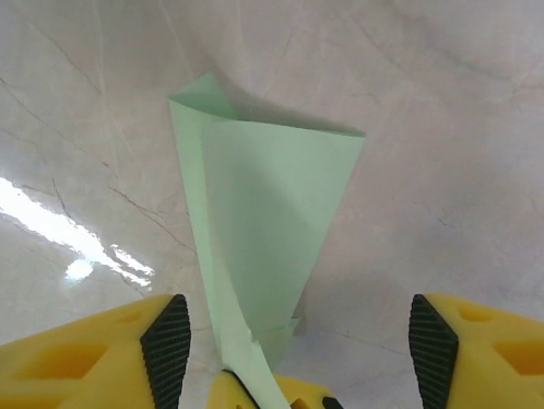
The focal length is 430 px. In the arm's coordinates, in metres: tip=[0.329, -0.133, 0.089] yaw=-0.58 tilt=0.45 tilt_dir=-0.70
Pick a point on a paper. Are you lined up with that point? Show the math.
Paper: at (265, 184)
Where the gripper would land: (208, 167)
Error right in the picture ≈ 0.021 m
Error up in the picture ≈ -0.012 m
Picture right, in the arm's axes = (cos(yaw), sin(yaw)) = (cos(-0.58), sin(-0.58)) = (0.836, -0.548)
Picture up, in the arm's axes = (-sin(yaw), cos(yaw)) = (0.548, 0.836)
Move = error right × picture right + error up × picture up = 0.021 × (0.836, -0.548) + (-0.012) × (0.548, 0.836) = (0.011, -0.022) m
Goal = tip + move = (0.329, -0.133) + (0.011, -0.022) = (0.340, -0.155) m
Length of the move = √(0.011² + (-0.022)²) = 0.025 m
Lined up (within 0.02 m)? 0.025 ≥ 0.02, so no
